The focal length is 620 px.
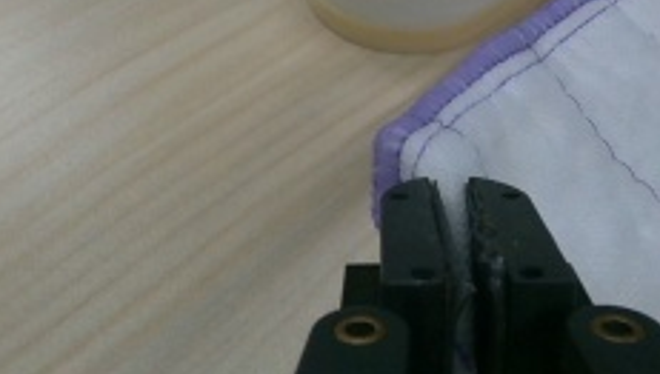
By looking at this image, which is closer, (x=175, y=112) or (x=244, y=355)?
(x=244, y=355)

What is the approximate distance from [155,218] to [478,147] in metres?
0.08

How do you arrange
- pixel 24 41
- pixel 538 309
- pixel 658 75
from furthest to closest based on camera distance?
1. pixel 24 41
2. pixel 658 75
3. pixel 538 309

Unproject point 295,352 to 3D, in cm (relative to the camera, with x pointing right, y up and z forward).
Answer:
(-0.7, -3.7, 13.9)

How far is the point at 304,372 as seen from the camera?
0.212ft

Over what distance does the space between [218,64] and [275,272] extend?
71mm

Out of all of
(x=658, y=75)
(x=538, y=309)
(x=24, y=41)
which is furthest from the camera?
(x=24, y=41)

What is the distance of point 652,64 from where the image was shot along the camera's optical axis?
161 millimetres

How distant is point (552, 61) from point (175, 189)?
104 millimetres

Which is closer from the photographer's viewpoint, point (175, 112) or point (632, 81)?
point (632, 81)

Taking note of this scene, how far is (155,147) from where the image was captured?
17.2cm

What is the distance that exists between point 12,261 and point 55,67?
0.06 m

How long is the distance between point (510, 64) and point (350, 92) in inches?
1.89

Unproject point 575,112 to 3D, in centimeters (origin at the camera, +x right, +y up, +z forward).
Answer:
(6.1, 1.9, 14.9)

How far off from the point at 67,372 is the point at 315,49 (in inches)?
4.29

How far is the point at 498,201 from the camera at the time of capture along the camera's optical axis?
0.10 meters

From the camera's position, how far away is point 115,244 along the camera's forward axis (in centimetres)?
15.7

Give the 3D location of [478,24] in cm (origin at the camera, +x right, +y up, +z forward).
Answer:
(4.5, 4.9, 18.2)

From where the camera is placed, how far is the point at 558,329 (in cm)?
7.4

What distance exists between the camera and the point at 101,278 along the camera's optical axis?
15.2cm

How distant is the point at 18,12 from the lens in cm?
20.5

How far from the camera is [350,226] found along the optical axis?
0.15 meters

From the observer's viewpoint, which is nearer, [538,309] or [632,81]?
[538,309]
